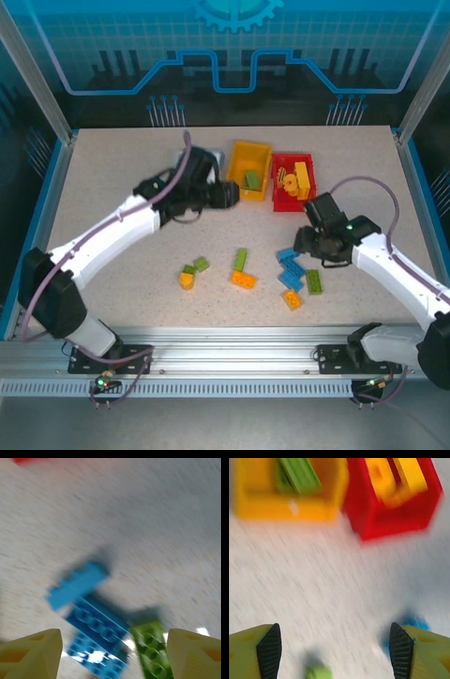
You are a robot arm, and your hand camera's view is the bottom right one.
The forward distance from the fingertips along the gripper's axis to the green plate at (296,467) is 25.4 cm.
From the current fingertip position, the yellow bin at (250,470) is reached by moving 11.2 cm left, 1.5 cm up and 26.0 cm forward.
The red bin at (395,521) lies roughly 26.8 cm from the fingertips.
